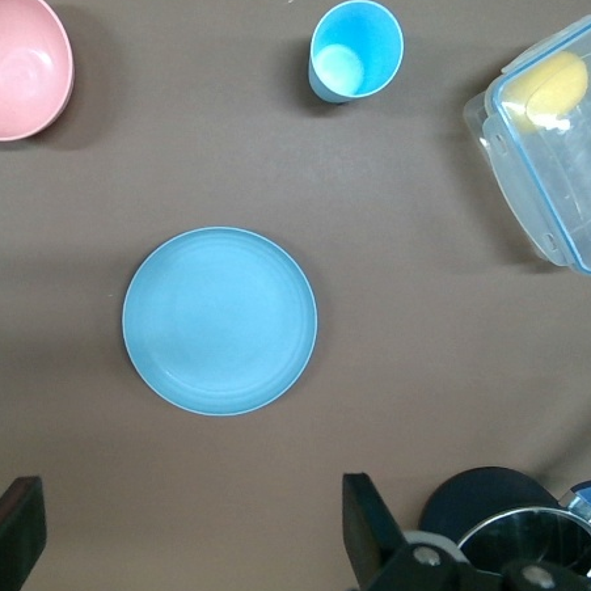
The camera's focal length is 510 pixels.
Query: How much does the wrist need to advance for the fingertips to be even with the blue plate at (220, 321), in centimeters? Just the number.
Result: 37.6
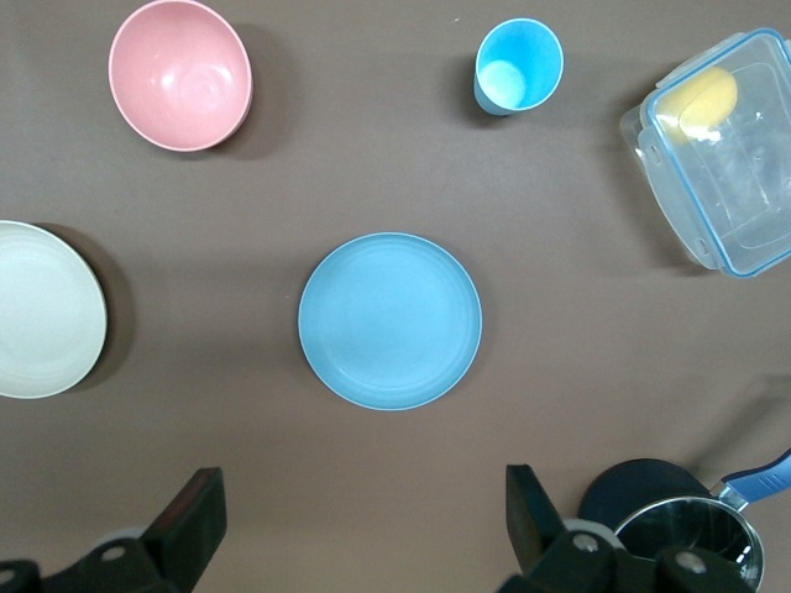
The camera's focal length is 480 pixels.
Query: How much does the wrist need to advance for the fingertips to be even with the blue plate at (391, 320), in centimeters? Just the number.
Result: 37.6
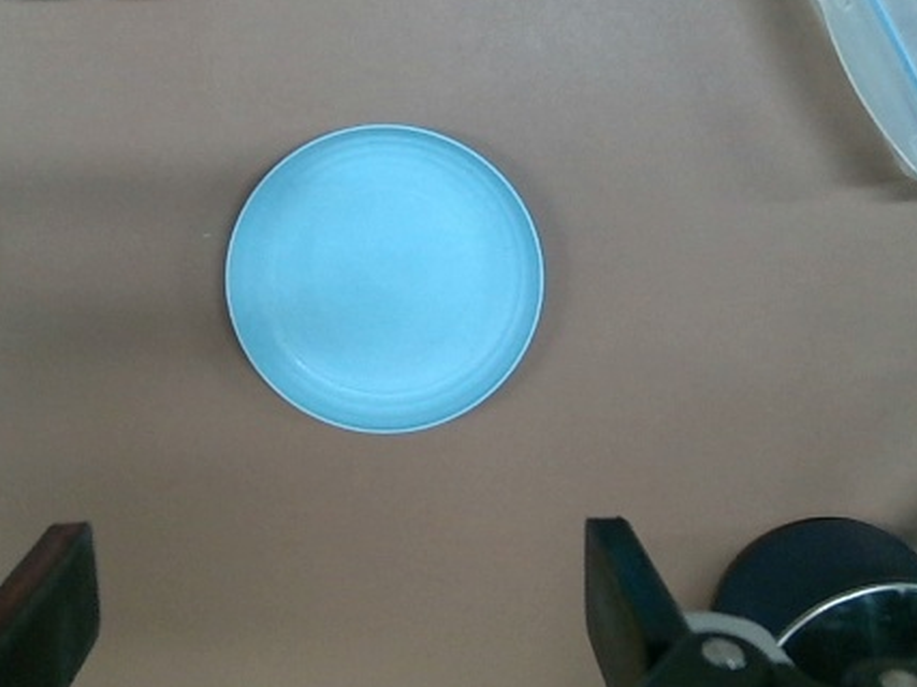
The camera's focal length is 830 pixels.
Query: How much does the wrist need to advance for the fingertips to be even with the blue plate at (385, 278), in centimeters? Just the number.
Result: 37.7
